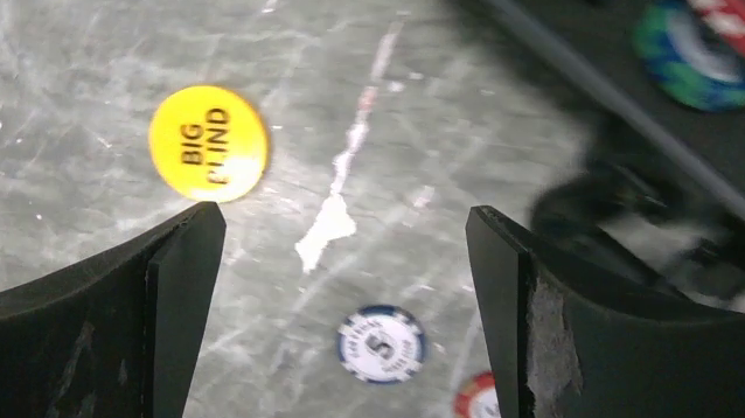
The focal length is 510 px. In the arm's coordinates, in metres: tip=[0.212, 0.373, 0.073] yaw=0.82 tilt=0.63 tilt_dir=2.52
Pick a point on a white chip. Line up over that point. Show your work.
White chip: at (382, 343)
Where the gripper would land: (366, 160)
Error right in the image ≈ 0.007 m
Error up in the image ≈ -0.087 m
Image right, in the arm's axes = (cos(yaw), sin(yaw)) = (cos(0.82), sin(0.82)) = (0.682, 0.731)
Image up, in the arm's axes = (-sin(yaw), cos(yaw)) = (-0.731, 0.682)
Move = error right × image right + error up × image up = 0.007 × (0.682, 0.731) + (-0.087) × (-0.731, 0.682) = (0.068, -0.054) m
New position = tip + move = (0.212, 0.373) + (0.068, -0.054) = (0.280, 0.319) m
Length of the move = √(0.068² + (-0.054)²) = 0.087 m
Lined up to begin with (within 0.02 m)? 0.087 ≥ 0.02, so no
